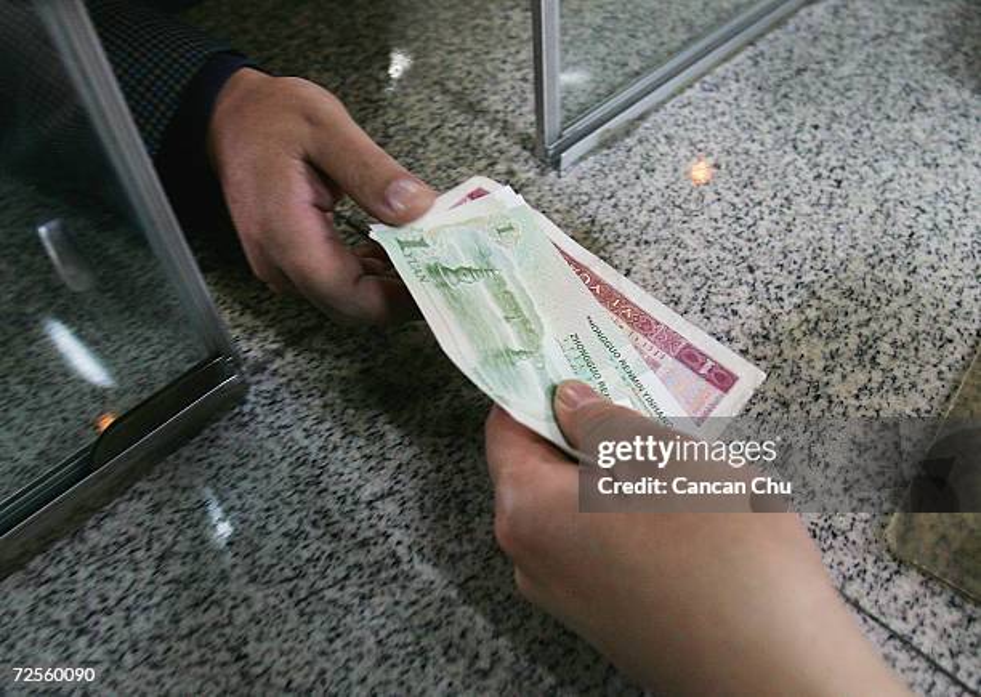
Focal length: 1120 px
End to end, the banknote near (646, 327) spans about 13.1 cm.
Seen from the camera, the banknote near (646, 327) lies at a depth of 41.7 cm.
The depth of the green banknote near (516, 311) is 39.6 cm.
